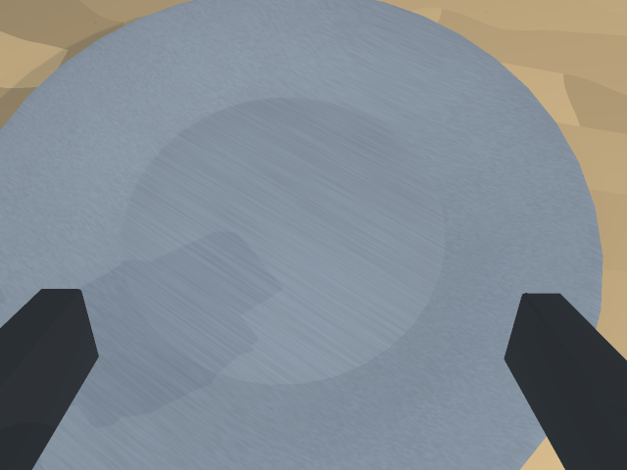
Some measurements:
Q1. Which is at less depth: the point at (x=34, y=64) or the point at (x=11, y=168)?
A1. The point at (x=11, y=168) is closer.

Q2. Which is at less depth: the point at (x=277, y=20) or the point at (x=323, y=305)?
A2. The point at (x=323, y=305) is closer.

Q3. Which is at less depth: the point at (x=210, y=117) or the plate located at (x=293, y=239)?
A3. The plate located at (x=293, y=239) is closer.

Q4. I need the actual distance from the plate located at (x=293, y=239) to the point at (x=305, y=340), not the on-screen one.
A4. roughly 39 millimeters

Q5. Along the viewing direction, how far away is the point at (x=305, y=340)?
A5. 155 millimeters from the camera.

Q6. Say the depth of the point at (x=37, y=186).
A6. Somewhere near 167 millimeters.

